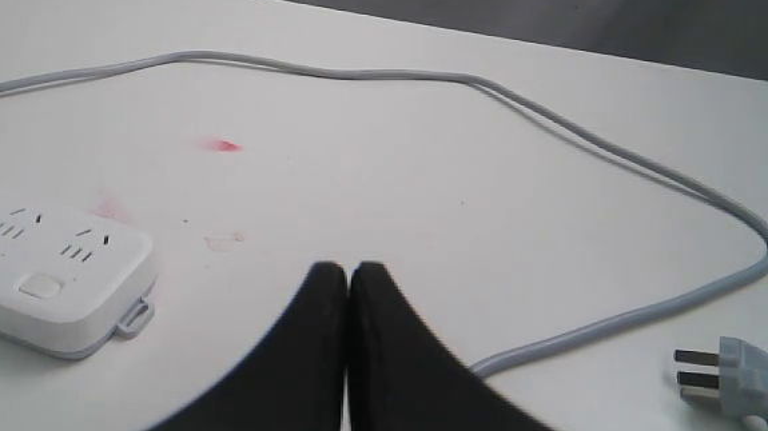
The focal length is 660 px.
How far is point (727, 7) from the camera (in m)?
1.05
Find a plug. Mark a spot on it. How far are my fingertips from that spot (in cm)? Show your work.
Where the fingertips would meet: pixel (346, 346), depth: about 12.0 cm
Plug: pixel (724, 374), depth: about 28.9 cm
Ahead = object depth - fingertip depth = 28.9 - 12.0 = 16.9 cm
Right of the fingertips: about 16.6 cm
Down from the fingertips: about 5.9 cm
Straight-line distance = sqrt(ahead^2 + right^2 + down^2) = sqrt(16.9^2 + 16.6^2 + 5.9^2) = 24.4 cm
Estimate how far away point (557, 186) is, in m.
0.47
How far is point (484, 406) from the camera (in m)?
0.07
